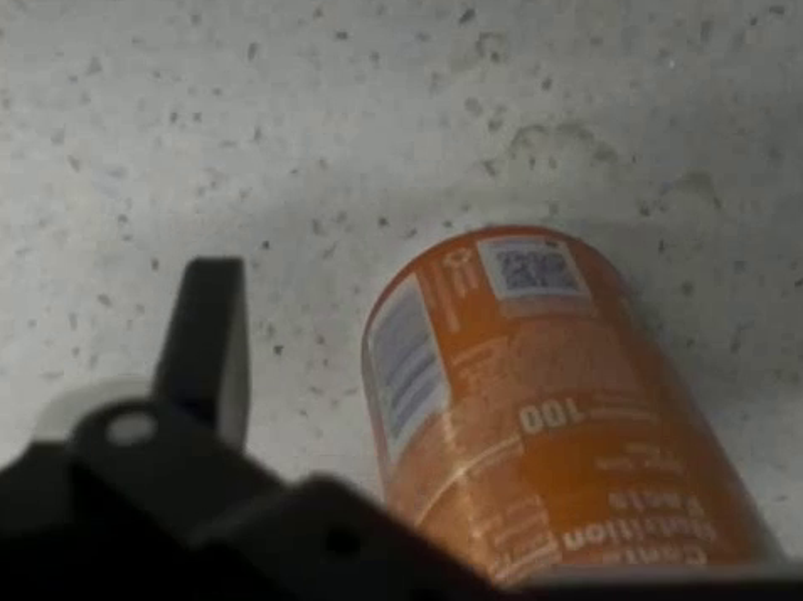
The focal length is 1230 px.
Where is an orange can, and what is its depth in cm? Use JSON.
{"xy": [554, 465], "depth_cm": 16.5}
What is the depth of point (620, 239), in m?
0.240
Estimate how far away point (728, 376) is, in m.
0.259
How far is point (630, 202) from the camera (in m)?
0.236
